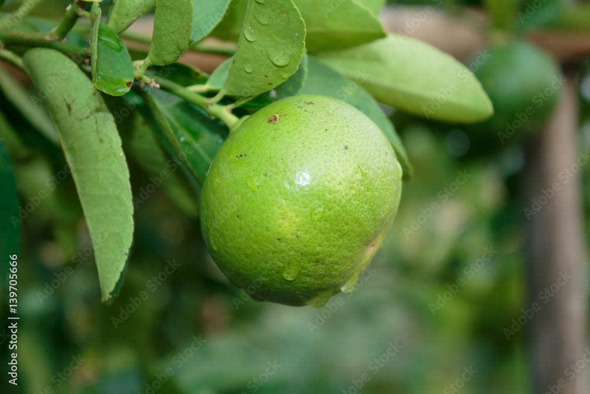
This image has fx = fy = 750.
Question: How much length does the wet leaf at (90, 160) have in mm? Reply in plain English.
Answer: It comes to about 61 mm.

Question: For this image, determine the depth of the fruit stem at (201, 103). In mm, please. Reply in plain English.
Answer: The camera is 201 mm from the fruit stem at (201, 103).

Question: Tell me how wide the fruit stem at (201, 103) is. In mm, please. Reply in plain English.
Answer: I'd put it at 3 mm.

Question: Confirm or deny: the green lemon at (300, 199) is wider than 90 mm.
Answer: Nope

